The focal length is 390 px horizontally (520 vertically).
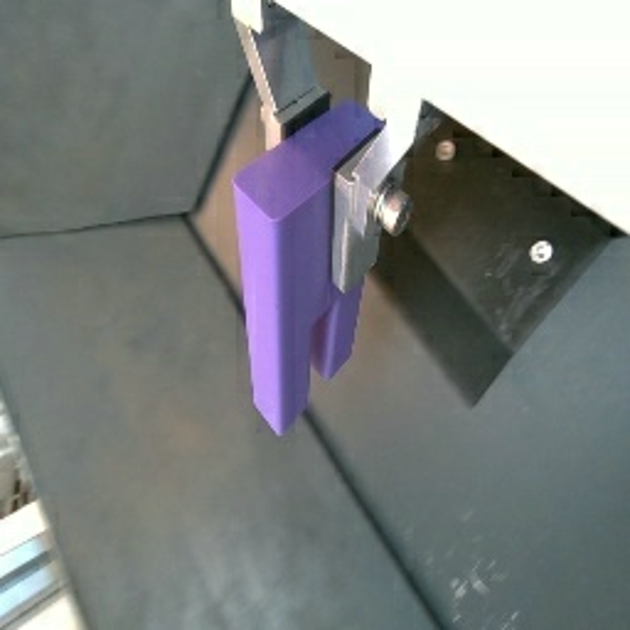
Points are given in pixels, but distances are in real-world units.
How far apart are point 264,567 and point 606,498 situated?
0.760ft

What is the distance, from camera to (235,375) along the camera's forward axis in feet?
1.136

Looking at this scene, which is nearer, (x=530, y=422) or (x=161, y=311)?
(x=530, y=422)

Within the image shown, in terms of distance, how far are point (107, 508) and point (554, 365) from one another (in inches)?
13.33

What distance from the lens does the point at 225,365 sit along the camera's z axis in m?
0.350

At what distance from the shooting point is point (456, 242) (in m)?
0.255

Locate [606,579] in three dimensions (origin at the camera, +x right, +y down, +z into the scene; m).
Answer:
(0.181, 0.120, 0.231)

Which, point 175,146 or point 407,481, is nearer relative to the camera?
point 407,481

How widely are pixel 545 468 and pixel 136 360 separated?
33.0 centimetres

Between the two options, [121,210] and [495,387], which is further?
[121,210]

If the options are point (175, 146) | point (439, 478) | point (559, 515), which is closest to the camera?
point (559, 515)

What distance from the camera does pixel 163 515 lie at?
30.7cm

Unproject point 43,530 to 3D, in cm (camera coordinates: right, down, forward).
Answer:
(-24.3, 14.9, 34.9)

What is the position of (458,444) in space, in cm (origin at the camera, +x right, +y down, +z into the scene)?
(10.7, 6.9, 27.2)

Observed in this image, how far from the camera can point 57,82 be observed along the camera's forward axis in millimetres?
337

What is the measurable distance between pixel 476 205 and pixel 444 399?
103 millimetres

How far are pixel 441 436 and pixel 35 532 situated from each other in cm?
36.3

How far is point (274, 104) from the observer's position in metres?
0.124

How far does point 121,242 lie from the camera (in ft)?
1.296

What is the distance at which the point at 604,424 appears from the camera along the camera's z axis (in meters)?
0.225

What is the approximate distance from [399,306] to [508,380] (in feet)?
0.265

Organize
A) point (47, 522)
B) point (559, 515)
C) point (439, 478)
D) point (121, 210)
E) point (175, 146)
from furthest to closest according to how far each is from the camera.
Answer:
point (121, 210)
point (175, 146)
point (47, 522)
point (439, 478)
point (559, 515)

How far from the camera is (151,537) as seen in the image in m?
0.303
